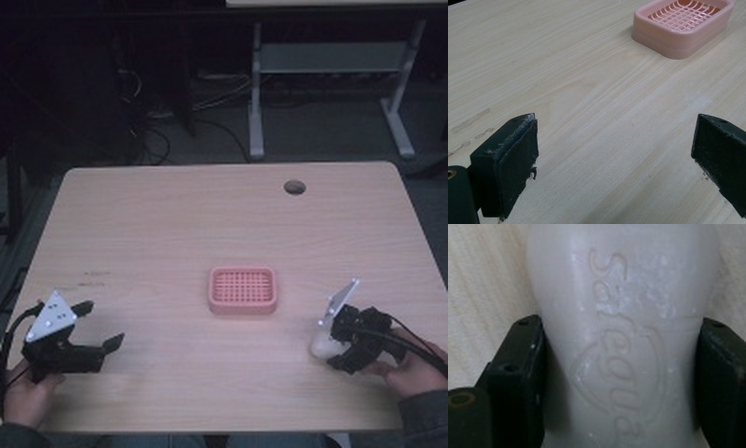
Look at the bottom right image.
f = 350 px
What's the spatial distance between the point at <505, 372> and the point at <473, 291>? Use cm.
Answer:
5.1 centimetres
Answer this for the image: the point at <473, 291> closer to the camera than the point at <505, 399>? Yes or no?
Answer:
no
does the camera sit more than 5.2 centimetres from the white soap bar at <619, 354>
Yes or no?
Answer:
yes
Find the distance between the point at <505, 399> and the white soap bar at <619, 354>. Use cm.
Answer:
2.5 centimetres
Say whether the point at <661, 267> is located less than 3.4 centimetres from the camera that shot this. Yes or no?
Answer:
no
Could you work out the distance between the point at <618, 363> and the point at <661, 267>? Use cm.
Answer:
2.2 centimetres
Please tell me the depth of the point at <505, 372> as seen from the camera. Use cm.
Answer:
6.8 centimetres
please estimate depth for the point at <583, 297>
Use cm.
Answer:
7.4 centimetres
